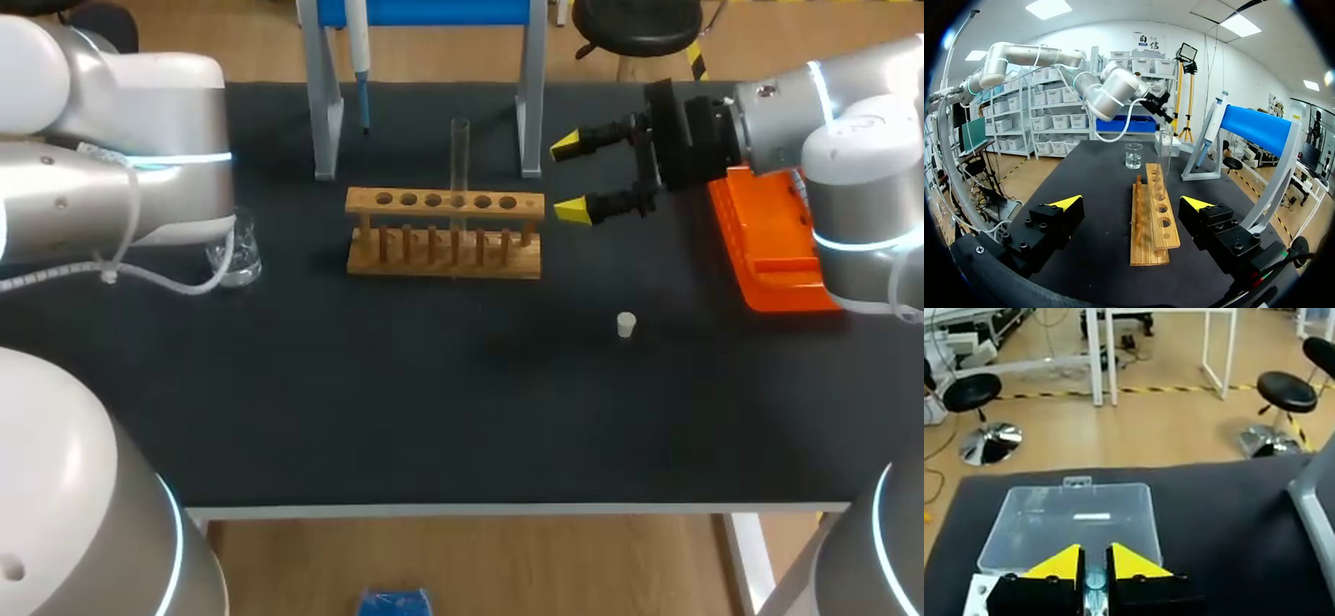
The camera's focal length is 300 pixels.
How far does the point at <1180, 602> lie from the point of view of this shot? Reply in plain English. It's roughly 0.078 meters from the lens.
Say the depth of the point at <962, 397>. Reply in plain English. Looks like 1.269 meters.
Which is closer to where the photo was taken from, the point at <1202, 337> or the point at <1142, 599>? Reply in plain English. The point at <1142, 599> sits closer.
camera to the point at <1037, 510> distance pls
Reply in plain English. Somewhere near 0.281 meters.
Find the depth of the point at <991, 508>. Reply in plain English. The camera is 0.306 meters from the point at <991, 508>.
Work out how far the point at <1078, 453> is from the camera's viewpoint. Reply in plain English. 1.539 meters.
